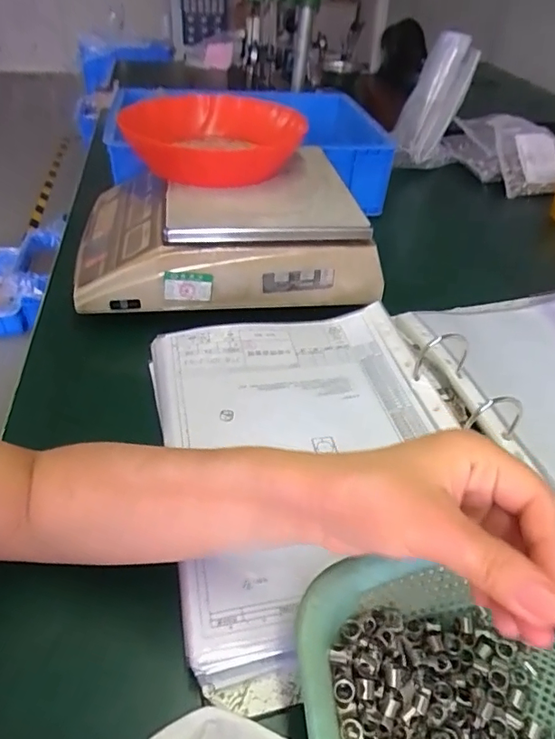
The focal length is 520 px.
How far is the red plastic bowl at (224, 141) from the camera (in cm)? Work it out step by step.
Opposite edges: (117, 125), (308, 125)
Actual span ≈ 21.5 cm
Span in pixels = 308 - 117 = 191 px
Depth = focal length · actual span / span in pixels = 520 · 21.5 / 191 = 58.5 cm
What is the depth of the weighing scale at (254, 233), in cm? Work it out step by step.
Opposite edges: (77, 253), (376, 244)
Actual span ≈ 36.8 cm
Span in pixels = √((376 - 77)² + (253 - 244)²) = 299 px
Depth = focal length · actual span / span in pixels = 520 · 36.8 / 299 = 64.0 cm
